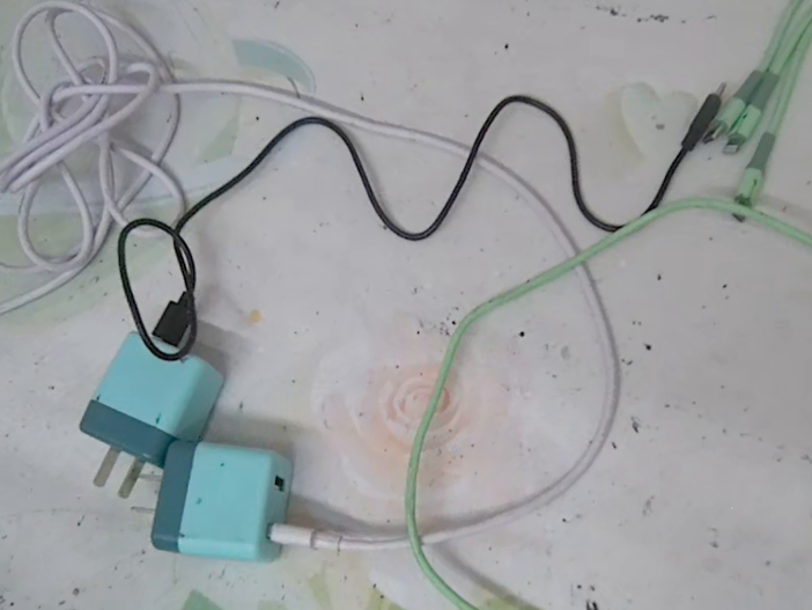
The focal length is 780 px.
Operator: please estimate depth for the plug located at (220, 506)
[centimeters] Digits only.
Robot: 29.8
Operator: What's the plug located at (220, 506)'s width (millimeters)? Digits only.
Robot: 49
